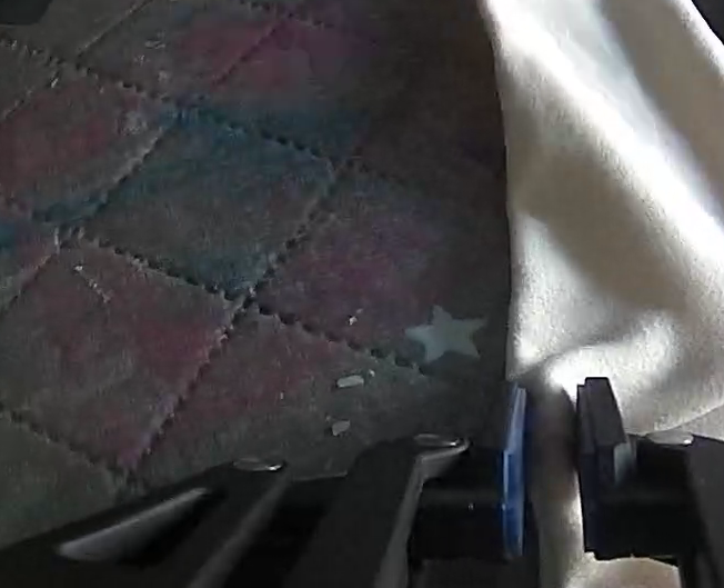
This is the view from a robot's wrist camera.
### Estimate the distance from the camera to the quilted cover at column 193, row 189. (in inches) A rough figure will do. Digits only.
9

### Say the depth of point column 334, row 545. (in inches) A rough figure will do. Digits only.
3

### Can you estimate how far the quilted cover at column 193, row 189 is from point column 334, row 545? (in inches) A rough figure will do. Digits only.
6

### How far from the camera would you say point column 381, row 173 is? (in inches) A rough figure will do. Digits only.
9

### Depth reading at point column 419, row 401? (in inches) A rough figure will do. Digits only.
7

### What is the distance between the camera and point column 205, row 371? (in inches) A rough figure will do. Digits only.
7

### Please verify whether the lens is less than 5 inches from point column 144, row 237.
no

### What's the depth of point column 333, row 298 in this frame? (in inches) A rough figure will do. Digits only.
8

